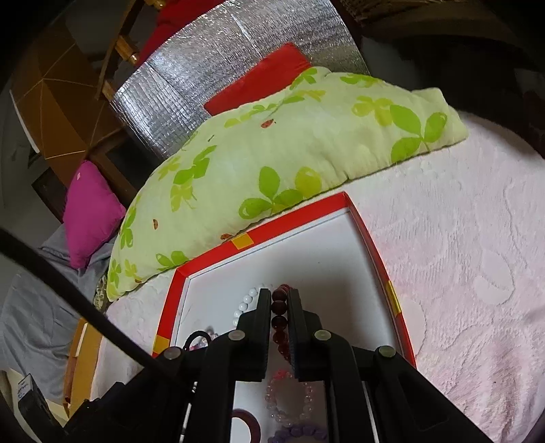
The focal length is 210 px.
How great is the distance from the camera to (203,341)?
208 mm

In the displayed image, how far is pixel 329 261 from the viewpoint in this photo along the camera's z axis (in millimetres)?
199

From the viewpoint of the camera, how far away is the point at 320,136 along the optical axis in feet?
0.761

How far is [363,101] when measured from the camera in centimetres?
21.6

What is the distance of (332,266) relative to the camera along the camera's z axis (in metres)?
0.193

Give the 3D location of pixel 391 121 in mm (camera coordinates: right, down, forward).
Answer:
(145, -149, 203)

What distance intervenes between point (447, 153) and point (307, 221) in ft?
0.770

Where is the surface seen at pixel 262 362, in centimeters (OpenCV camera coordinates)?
(-0.5, 4.5, 6.8)

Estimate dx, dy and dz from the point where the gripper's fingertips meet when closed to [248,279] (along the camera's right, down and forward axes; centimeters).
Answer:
(-3.3, 0.9, 11.1)

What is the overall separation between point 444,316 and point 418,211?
0.115 meters

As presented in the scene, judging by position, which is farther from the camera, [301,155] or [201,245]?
[201,245]

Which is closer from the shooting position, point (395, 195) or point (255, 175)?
point (395, 195)

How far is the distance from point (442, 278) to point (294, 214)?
16.9 cm

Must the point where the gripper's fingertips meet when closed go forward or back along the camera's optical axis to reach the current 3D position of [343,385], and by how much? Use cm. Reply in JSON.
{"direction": "back", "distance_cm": 8.0}

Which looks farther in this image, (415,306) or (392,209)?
(392,209)

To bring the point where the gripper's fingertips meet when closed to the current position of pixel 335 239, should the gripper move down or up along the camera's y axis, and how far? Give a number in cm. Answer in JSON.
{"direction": "up", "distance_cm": 3.7}

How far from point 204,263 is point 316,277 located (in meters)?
0.169

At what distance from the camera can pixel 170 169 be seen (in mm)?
382

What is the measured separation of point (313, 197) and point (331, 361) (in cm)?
23.9

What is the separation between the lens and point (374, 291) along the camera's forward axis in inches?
6.15

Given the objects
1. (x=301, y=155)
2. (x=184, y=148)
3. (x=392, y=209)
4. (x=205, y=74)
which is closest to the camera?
(x=392, y=209)

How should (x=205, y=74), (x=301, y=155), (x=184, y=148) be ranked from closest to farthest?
(x=301, y=155) < (x=184, y=148) < (x=205, y=74)

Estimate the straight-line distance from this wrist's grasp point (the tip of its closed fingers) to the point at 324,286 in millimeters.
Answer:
70

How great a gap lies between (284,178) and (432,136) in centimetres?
21.5

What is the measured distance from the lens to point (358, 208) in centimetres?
23.2

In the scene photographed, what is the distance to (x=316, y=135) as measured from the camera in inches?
9.14

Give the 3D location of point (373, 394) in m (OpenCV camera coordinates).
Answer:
(0.034, 0.054, 0.053)
